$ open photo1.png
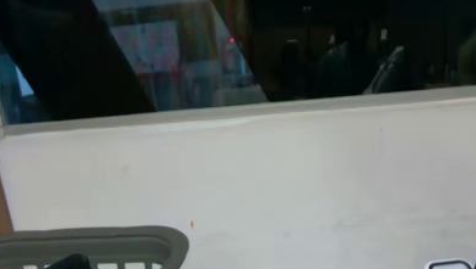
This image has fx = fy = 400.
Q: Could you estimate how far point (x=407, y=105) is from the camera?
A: around 65.3 cm
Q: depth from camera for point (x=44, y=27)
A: around 74.1 cm
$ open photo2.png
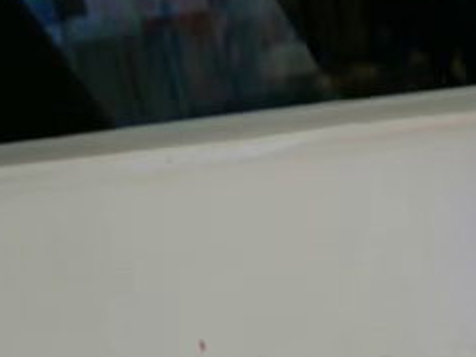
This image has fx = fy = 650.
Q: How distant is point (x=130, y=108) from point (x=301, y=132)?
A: around 16.4 cm
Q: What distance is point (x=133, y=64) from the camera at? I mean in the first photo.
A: around 73.5 cm
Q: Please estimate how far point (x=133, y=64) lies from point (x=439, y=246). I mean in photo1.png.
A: around 65.1 cm
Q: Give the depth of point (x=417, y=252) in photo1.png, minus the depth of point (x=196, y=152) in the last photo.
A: 13.0 cm
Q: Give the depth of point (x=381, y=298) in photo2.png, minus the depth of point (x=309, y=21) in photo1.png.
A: -10.7 cm
